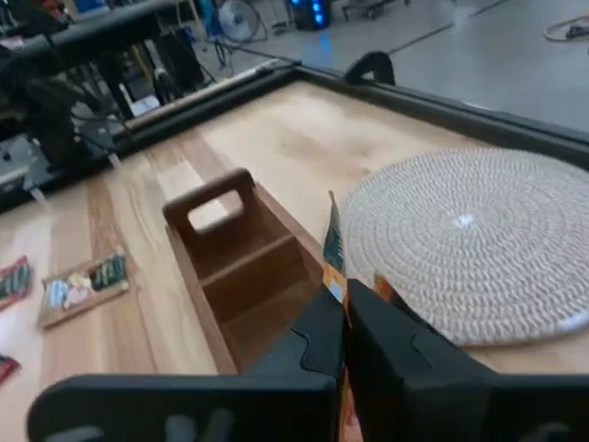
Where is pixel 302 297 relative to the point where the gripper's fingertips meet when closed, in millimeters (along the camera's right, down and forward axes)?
(-8, 31, 152)

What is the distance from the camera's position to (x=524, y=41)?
113.96 inches

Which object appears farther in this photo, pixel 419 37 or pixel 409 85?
pixel 419 37

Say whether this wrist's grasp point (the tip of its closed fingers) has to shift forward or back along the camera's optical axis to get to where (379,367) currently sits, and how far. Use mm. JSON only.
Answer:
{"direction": "back", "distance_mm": 39}

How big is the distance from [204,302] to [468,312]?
5.76 inches

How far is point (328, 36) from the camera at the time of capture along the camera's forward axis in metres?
4.376

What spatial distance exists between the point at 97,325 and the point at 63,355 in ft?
0.096

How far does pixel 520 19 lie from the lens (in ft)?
10.767

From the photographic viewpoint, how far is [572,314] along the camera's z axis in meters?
0.198

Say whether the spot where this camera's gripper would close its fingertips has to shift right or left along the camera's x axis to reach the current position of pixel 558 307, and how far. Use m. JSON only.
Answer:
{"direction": "right", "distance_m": 0.125}

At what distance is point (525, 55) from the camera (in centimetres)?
268.5

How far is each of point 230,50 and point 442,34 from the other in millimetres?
2326

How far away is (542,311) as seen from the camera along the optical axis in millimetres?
205

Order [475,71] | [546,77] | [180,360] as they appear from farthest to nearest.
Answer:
[475,71], [546,77], [180,360]

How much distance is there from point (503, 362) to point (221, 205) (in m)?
0.284

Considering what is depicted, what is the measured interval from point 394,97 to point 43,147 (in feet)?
1.505

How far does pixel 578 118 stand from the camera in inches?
77.36

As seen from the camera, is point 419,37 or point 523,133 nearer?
point 523,133

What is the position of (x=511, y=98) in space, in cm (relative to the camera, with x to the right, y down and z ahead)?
(126.7, -71.4, 229.2)

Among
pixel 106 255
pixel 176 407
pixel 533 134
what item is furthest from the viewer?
pixel 106 255

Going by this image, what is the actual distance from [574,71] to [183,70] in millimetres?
2888

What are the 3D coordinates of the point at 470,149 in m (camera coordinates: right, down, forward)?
(0.154, -0.063, 0.344)

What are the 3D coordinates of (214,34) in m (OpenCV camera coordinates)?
(-0.921, -2.136, 4.601)

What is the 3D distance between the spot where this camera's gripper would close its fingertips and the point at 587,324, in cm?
16.9

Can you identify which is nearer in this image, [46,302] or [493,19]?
[46,302]

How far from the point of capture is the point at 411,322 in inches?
3.04

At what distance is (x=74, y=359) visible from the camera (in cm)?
28.5
